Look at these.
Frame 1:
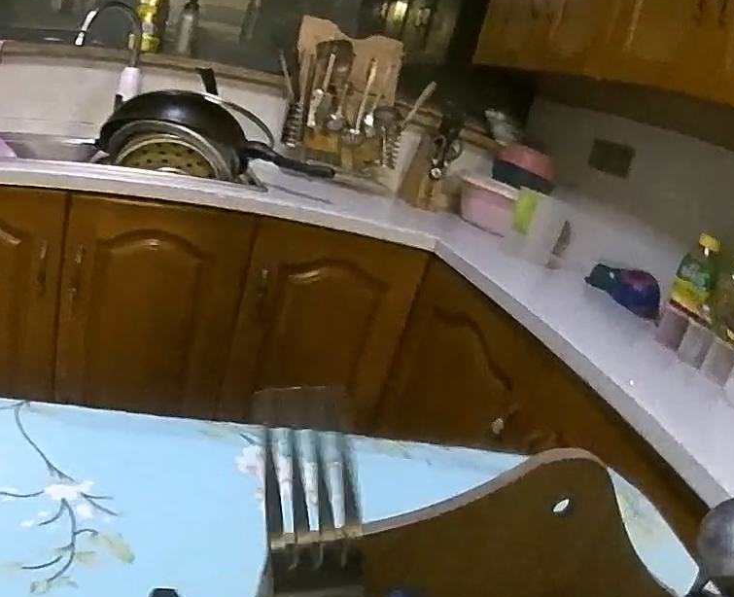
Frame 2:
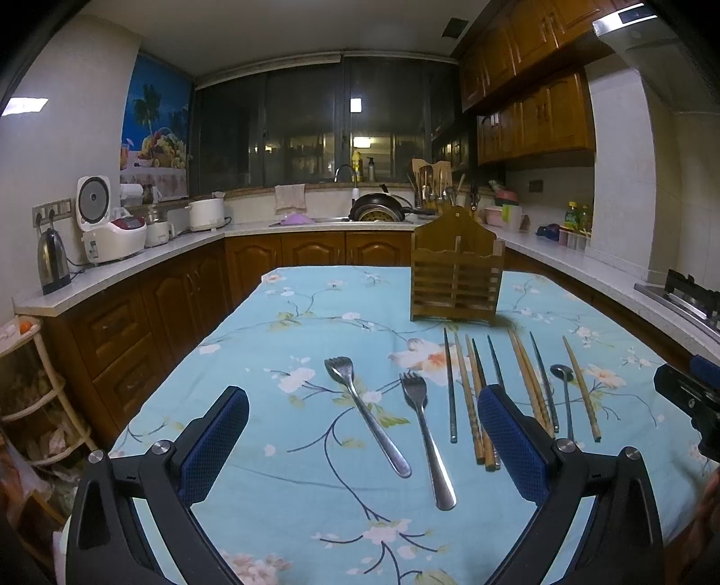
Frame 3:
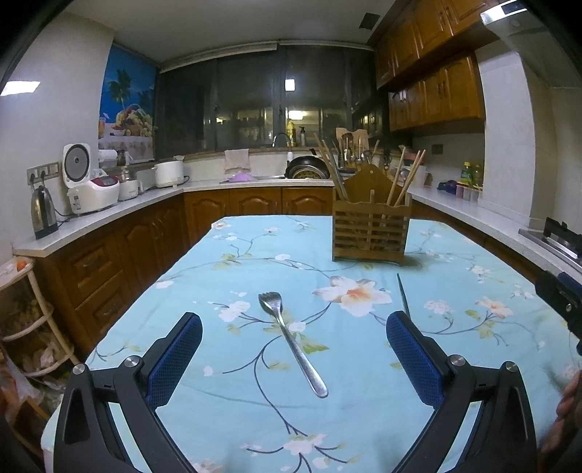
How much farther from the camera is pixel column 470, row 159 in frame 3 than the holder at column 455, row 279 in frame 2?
66.7cm

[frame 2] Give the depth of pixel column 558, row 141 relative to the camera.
86.3cm

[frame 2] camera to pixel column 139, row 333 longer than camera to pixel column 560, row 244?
nope

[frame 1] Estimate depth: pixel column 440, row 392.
111.0cm

